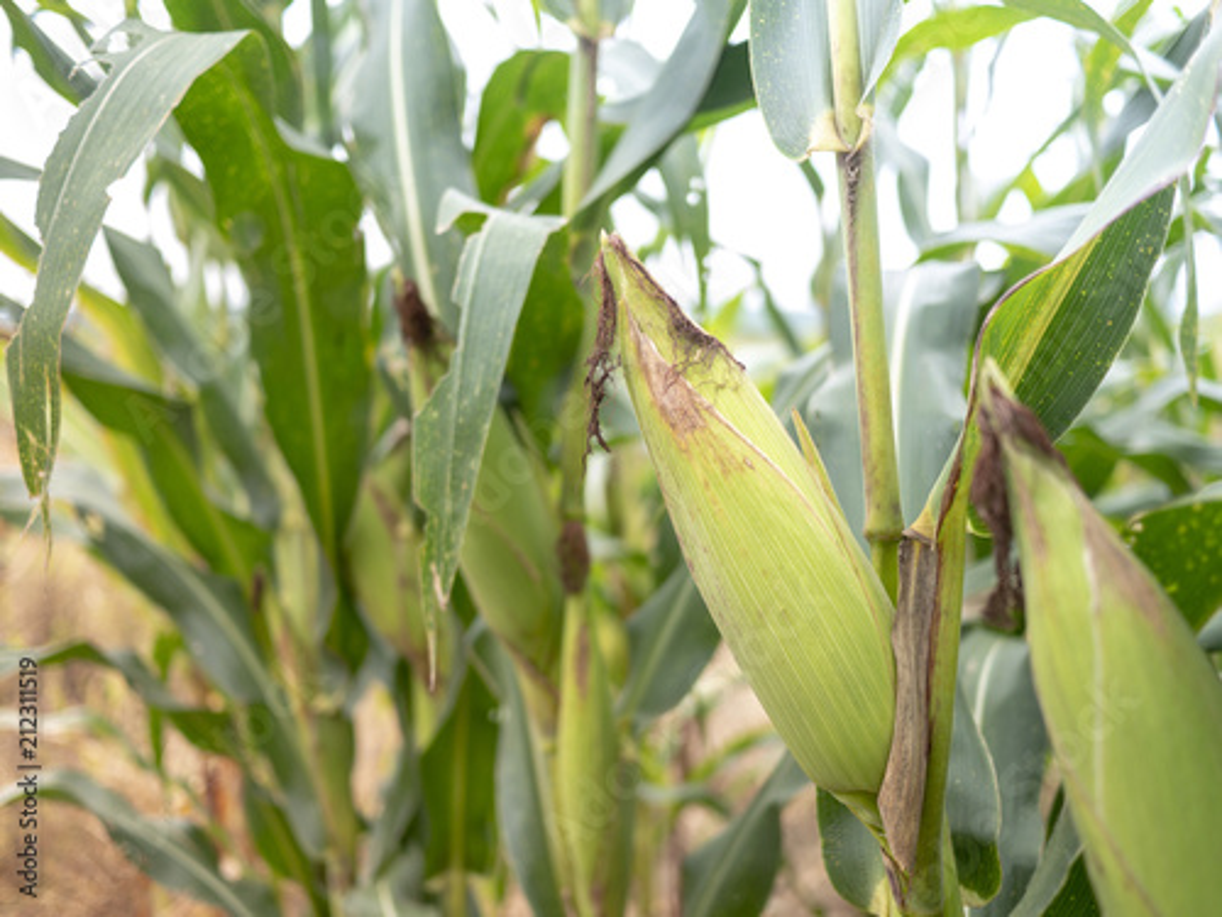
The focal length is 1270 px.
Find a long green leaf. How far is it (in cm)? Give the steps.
Location: (292, 279)
Endpoints: (184, 1), (336, 558)
Size in pixels = sqrt((336 - 184)^2 + (558 - 1)^2) = 577 px
Actual size: about 33.2 cm
Depth = focal length * actual size / size in pixels = 1270 * 33.2 / 577 = 73.1 cm
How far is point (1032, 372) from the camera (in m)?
0.492
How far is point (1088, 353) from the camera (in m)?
0.484
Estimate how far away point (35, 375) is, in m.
0.487
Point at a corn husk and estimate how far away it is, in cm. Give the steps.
Location: (761, 536)
Endpoints: (609, 238), (878, 786)
Size in pixels = sqrt((878 - 609)^2 + (786 - 238)^2) = 610 px
Actual size: about 22.3 cm
Depth = focal length * actual size / size in pixels = 1270 * 22.3 / 610 = 46.4 cm
